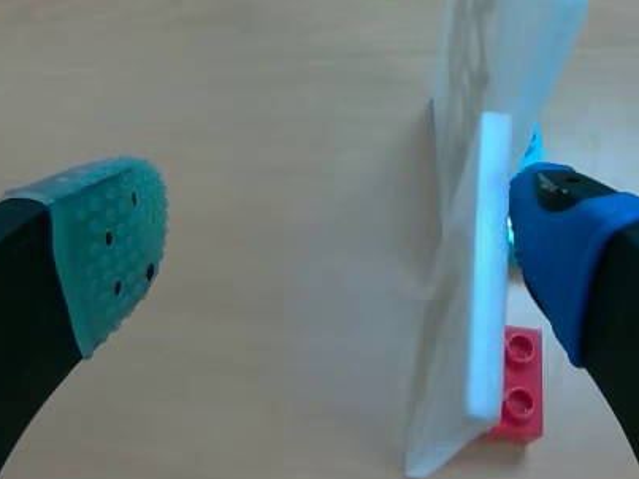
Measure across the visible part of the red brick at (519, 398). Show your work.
Physical size ≈ 3.5 cm
Edges: (512, 441), (533, 328)
Size in the image = sqrt((533 - 512)^2 + (441 - 328)^2) = 115 px
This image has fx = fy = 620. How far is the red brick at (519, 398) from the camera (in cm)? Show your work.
Depth = focal length * physical size / size in the image = 620 * 3.5 / 115 = 18.9 cm
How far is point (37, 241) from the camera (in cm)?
9.7
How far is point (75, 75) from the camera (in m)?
0.28
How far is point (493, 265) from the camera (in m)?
0.10
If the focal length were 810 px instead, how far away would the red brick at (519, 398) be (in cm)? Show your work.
Depth = focal length * physical size / size in the image = 810 * 3.5 / 115 = 24.7 cm
